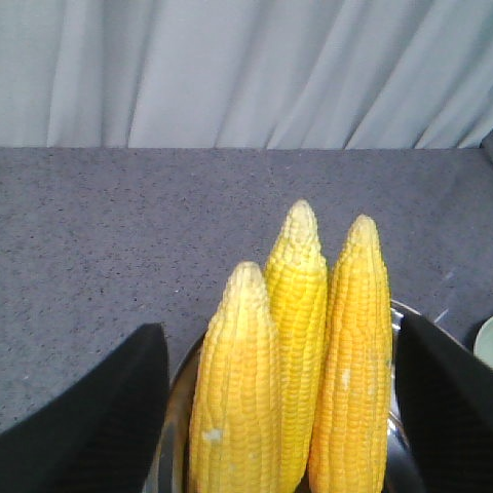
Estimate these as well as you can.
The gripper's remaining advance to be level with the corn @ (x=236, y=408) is 10.4 cm.
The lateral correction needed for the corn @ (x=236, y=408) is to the left.
